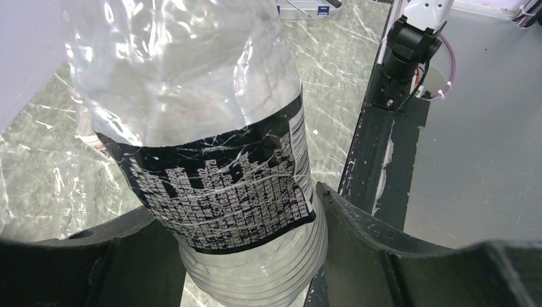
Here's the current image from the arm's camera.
[request] Sideways adjustment for the black printed label located at <224, 186> in millimeters?
[reply] left: 6
